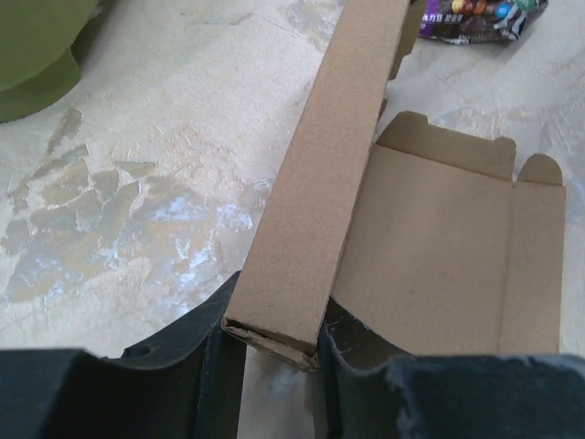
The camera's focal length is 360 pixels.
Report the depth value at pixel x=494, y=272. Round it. 17 centimeters.
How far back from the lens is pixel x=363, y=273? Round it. 17 centimeters.
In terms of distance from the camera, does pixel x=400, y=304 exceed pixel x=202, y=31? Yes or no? No.
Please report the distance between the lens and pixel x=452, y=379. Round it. 3 centimeters.
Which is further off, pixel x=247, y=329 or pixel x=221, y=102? Pixel x=221, y=102.
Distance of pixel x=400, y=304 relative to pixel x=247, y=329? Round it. 10 centimeters.
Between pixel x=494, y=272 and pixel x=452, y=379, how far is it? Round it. 16 centimeters.
